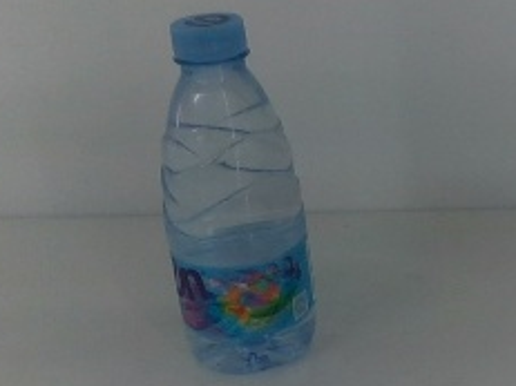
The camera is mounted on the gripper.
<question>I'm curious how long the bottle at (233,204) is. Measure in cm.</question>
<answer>close to 16.4 cm</answer>
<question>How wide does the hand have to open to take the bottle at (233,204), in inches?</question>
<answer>Something like 2.5 in.</answer>
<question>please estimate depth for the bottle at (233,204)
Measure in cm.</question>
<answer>I'd estimate 44.8 cm.</answer>
